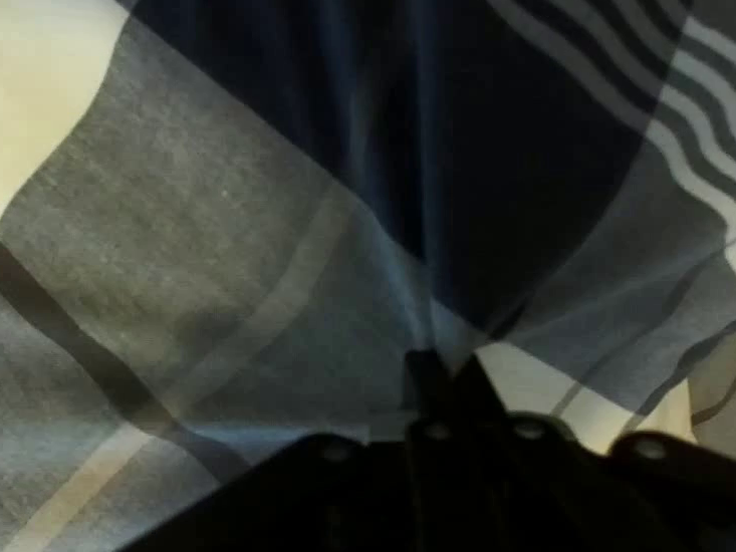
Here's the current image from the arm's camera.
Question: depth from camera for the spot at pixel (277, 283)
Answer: About 18.0 cm from the camera.

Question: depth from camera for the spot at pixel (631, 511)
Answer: About 10.0 cm from the camera.

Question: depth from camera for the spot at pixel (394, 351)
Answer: About 17.8 cm from the camera.

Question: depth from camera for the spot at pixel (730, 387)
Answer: About 62.5 cm from the camera.

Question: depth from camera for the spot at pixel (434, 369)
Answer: About 15.6 cm from the camera.

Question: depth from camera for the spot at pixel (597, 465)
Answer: About 12.2 cm from the camera.

